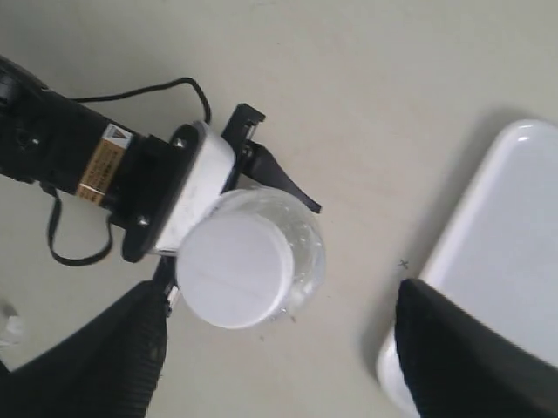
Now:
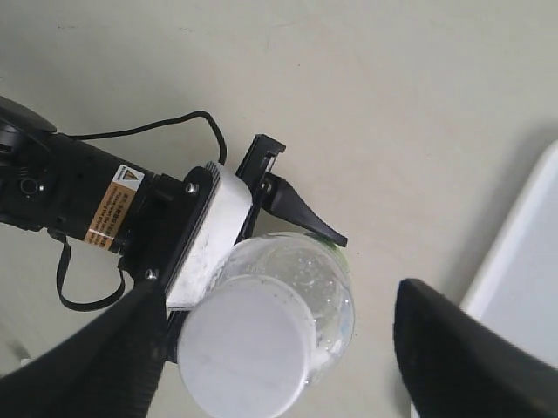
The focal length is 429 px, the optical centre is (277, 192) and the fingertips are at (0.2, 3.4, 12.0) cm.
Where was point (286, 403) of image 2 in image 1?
[266, 310]
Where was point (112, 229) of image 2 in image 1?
[102, 184]
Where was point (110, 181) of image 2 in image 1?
[100, 137]
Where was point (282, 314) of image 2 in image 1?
[264, 236]
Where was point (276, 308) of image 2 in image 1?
[259, 232]
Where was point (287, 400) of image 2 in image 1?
[267, 307]
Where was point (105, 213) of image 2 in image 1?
[97, 168]
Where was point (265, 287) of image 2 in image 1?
[250, 217]
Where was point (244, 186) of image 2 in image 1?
[227, 145]
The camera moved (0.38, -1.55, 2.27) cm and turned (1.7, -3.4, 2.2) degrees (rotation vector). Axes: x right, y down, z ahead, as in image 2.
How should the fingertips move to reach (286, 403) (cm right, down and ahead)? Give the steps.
Same point in image 1: (266, 310)
Lens distortion: small
Corrected for the turn = (266, 310) rotated by (-1.7, 3.4, -2.2) degrees = (296, 324)
Parallax in y = 324 − 403 = -79 px
Pixels from centre = 324 − 192 = 132 px
Depth = (focal length × move down − pixels from centre × move ahead) ÷ parallax = (429 × (-1.55) − 132 × 2.27) ÷ (-79) = (-664.95 − 299.64) ÷ (-79) = -964.59 ÷ (-79) = 12.2 cm
Right of the camera = (x − centre x) × depth ÷ focal length = (286 − 277) × 12.2 ÷ 429 = 0.3 cm
Down from the camera = (y − centre y) × depth ÷ focal length = (403 − 192) × 12.2 ÷ 429 = 6.0 cm
From the fingertips = (right, down, depth) − fingertips = (0.3, 6.0, 12.2) − (0.2, 3.4, 12.0) = (0.1, 2.6, 0.2) cm
Between the fingers? no
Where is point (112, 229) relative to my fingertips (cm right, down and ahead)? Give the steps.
Same point in image 1: (102, 184)
Lens distortion: small
Corrected for the turn = (102, 184) rotated by (-1.7, 3.4, -2.2) degrees = (131, 203)
Parallax in y = 203 − 229 = -26 px
Pixels from centre = 203 − 192 = 11 px
Depth = (focal length × move down − pixels from centre × move ahead) ÷ parallax = (429 × (-1.55) − 11 × 2.27) ÷ (-26) = (-664.95 − 24.97) ÷ (-26) = -689.92 ÷ (-26) = 26.5 cm
Right of the camera = (x − centre x) × depth ÷ focal length = (112 − 277) × 26.5 ÷ 429 = -10.2 cm
Down from the camera = (y − centre y) × depth ÷ focal length = (229 − 192) × 26.5 ÷ 429 = 2.3 cm
From the fingertips = (right, down, depth) − fingertips = (-10.2, 2.3, 26.5) − (0.2, 3.4, 12.0) = (-10.4, -1.1, 14.5) cm
Between the fingers? no
